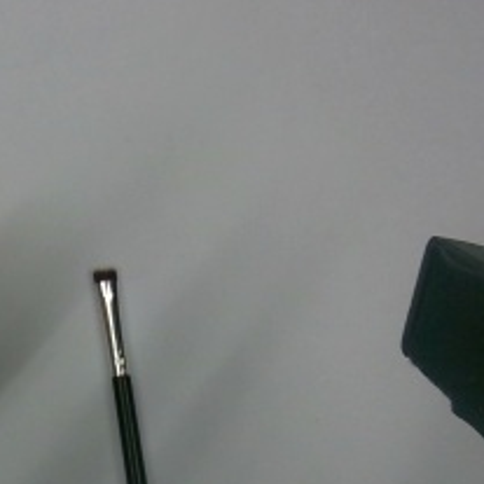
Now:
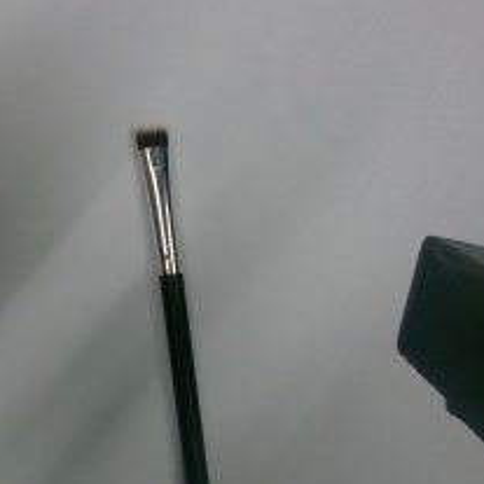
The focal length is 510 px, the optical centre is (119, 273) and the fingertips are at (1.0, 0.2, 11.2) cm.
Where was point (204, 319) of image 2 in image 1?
[151, 411]
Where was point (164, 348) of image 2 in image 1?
[116, 434]
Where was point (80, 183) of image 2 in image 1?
[51, 310]
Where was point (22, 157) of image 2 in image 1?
[8, 292]
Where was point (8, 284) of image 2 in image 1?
out of view
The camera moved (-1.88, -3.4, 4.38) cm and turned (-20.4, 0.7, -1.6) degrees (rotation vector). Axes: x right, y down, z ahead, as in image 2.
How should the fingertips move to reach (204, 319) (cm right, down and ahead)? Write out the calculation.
In image 1: (151, 411)
Lens distortion: small
Without the rotation = (151, 411) rotated by (20.4, -0.7, 1.6) degrees = (143, 227)
Shift in y = 227 - 319 = -92 px
Pixels from centre = 227 - 273 = -46 px
Depth = (focal length * move down - pixels from centre * move ahead) / shift = (510 * (-3.4) - (-46) * 4.38) / (-92) = (-1734 - (-201.48)) / (-92) = -1532.52 / (-92) = 16.7 cm
Right of the camera = (x - centre x) * depth / focal length = (204 - 119) * 16.7 / 510 = 2.8 cm
Down from the camera = (y - centre y) * depth / focal length = (319 - 273) * 16.7 / 510 = 1.5 cm
Offset = (right, down, depth) - fingertips = (2.8, 1.5, 16.7) - (1.0, 0.2, 11.2) = (1.8, 1.3, 5.5) cm
Between the fingers? no
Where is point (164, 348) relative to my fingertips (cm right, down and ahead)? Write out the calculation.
In image 1: (116, 434)
Lens distortion: small
Without the rotation = (116, 434) rotated by (20.4, -0.7, 1.6) degrees = (108, 247)
Shift in y = 247 - 348 = -101 px
Pixels from centre = 247 - 273 = -26 px
Depth = (focal length * move down - pixels from centre * move ahead) / shift = (510 * (-3.4) - (-26) * 4.38) / (-101) = (-1734 - (-113.88)) / (-101) = -1620.12 / (-101) = 16.0 cm
Right of the camera = (x - centre x) * depth / focal length = (164 - 119) * 16.0 / 510 = 1.4 cm
Down from the camera = (y - centre y) * depth / focal length = (348 - 273) * 16.0 / 510 = 2.4 cm
Offset = (right, down, depth) - fingertips = (1.4, 2.4, 16.0) - (1.0, 0.2, 11.2) = (0.4, 2.2, 4.8) cm
Between the fingers? no
